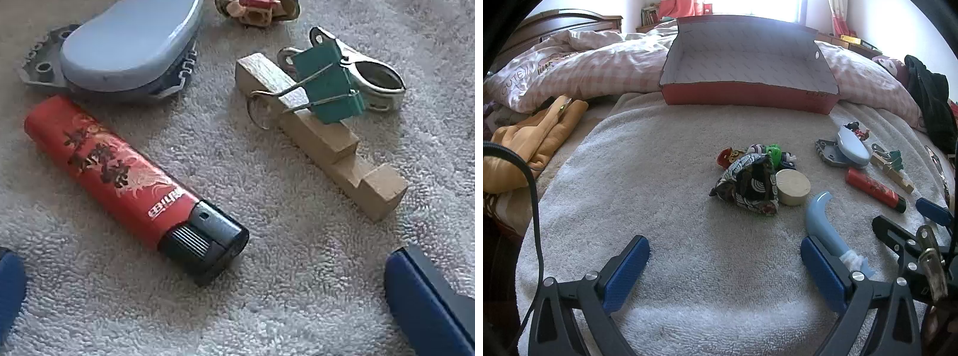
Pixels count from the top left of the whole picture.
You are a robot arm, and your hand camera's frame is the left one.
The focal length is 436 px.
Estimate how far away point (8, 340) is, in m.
0.094
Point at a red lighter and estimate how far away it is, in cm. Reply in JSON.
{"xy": [135, 186], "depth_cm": 11.8}
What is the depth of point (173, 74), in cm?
15.5
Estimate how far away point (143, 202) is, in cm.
11.5
